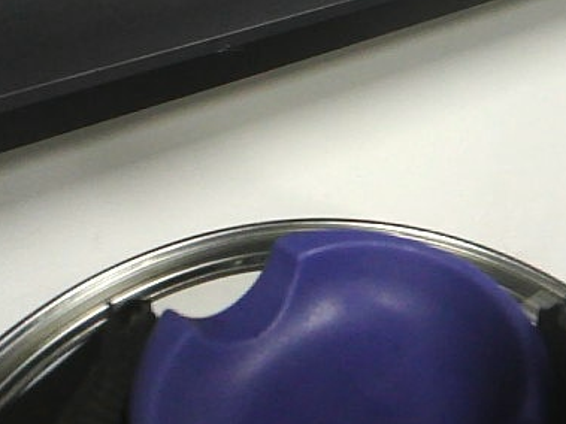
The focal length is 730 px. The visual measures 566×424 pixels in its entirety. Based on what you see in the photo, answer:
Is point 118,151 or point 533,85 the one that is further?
point 533,85

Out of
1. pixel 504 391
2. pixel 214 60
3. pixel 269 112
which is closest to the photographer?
pixel 504 391

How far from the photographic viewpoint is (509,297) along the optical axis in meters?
0.103

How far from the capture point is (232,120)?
0.400 metres

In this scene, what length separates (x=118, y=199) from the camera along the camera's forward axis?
1.269 feet

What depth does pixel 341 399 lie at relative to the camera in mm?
98

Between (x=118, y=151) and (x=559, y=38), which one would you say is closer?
(x=118, y=151)

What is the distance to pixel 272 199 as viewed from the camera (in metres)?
0.425

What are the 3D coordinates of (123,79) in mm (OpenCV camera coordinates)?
(-64, -53, 299)

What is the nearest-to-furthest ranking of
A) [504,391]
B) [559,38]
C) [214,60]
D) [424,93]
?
[504,391] → [214,60] → [424,93] → [559,38]

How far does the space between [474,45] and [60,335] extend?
353 millimetres

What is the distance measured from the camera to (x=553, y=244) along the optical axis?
54.2 cm

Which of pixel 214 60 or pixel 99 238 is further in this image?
pixel 99 238

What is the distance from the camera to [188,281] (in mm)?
182

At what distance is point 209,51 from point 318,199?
0.153 m

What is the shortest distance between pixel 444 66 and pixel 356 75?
64 mm

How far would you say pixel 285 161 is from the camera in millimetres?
422

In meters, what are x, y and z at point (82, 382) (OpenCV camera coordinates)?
(-0.022, 0.019, 0.086)

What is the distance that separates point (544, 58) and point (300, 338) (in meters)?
0.434

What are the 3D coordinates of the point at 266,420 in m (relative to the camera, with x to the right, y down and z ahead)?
(-0.002, 0.026, 0.097)

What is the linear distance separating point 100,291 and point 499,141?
0.367 m

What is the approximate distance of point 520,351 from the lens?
9.9 cm
